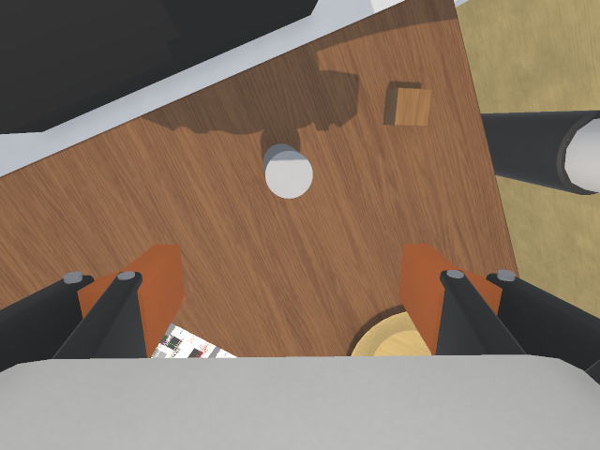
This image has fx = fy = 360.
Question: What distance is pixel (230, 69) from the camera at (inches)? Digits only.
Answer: 35.9

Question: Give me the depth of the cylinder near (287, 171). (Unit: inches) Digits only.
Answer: 11.1

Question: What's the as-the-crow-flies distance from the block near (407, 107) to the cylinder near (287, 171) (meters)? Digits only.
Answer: 0.139

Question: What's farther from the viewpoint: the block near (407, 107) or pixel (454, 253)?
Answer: pixel (454, 253)

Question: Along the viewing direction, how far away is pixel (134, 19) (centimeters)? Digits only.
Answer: 47.5

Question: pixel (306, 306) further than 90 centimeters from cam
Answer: No

